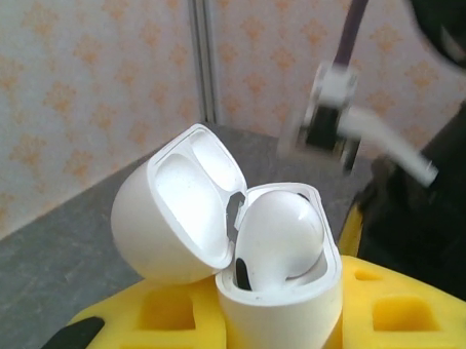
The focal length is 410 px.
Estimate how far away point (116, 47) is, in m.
0.736
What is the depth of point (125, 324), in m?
0.060
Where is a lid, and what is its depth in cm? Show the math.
Pixel: (169, 206)
Edge pixels: (144, 164), (225, 266)
Span in the image = sqrt((225 - 144)^2 + (266 - 164)^2) = 130 px
Actual span: about 2.0 cm
Distance = focal length * actual span / span in the image = 410 * 2.0 / 130 = 6.3 cm
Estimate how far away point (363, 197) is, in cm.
23.8
